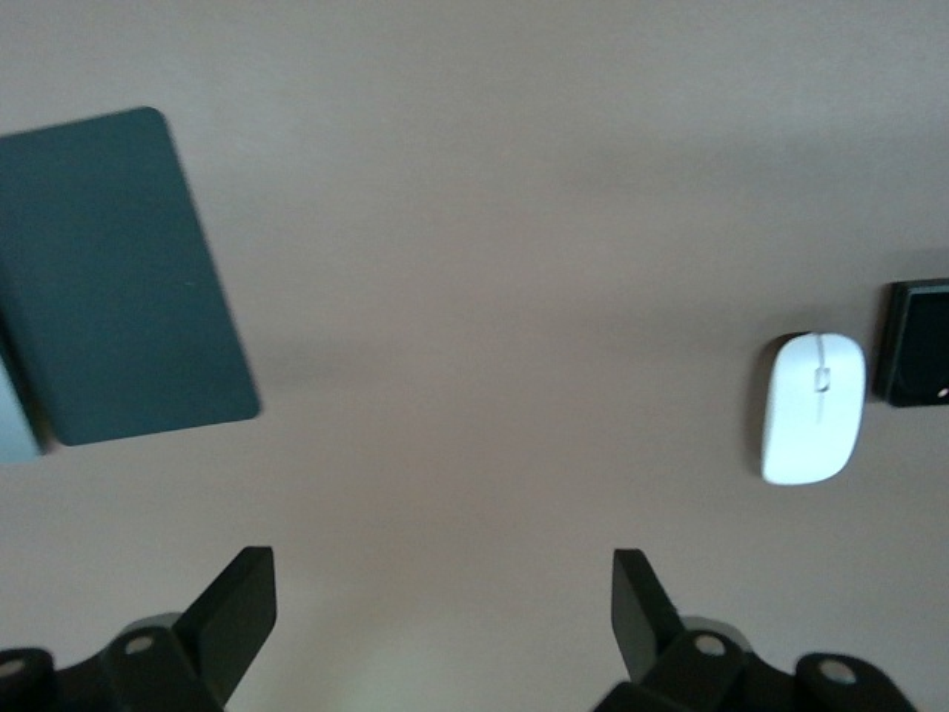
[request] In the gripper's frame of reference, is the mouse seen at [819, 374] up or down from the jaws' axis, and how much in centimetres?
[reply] Up by 3.7cm
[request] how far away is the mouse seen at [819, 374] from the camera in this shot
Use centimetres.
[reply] Around 36.5cm
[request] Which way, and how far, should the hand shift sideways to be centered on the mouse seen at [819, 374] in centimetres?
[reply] Right by 22.8cm
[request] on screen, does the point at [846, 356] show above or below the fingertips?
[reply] Above
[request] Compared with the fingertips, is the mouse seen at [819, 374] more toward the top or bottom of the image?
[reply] Top
